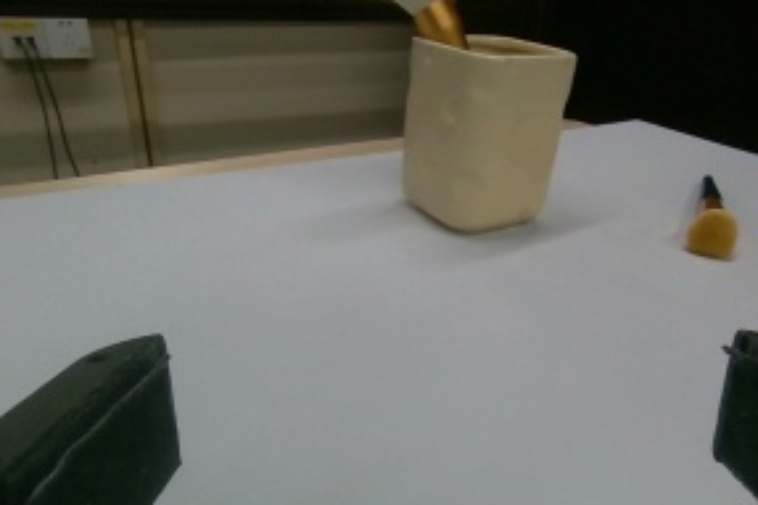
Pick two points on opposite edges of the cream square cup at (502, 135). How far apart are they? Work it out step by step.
True size ≈ 9.5 cm
Edges: (406, 125), (555, 142)
Size in the image = √((555 - 406)² + (142 - 125)²) = 150 px
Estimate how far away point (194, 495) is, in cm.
18.9
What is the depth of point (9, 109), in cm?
119.7
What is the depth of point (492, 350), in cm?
27.0
